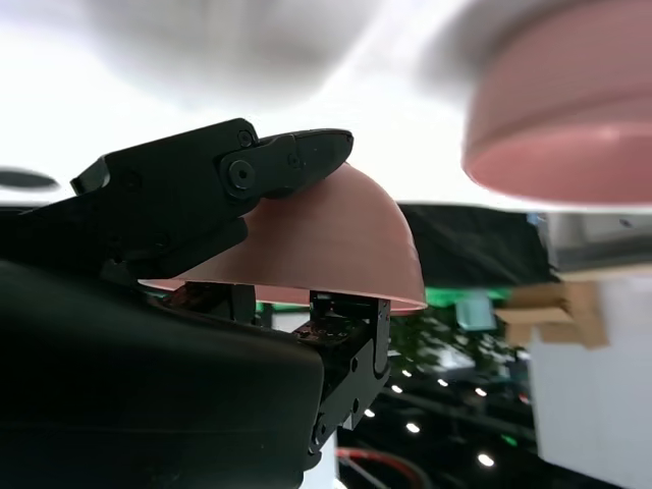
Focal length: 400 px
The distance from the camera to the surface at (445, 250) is 2.9 feet.
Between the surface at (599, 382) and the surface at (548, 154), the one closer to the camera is the surface at (548, 154).
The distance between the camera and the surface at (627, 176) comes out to 0.8 feet.
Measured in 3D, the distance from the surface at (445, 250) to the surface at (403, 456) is 15.0 feet.
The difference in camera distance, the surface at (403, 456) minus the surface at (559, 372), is 8.2 feet.
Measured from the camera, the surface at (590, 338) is 6.3 feet away.
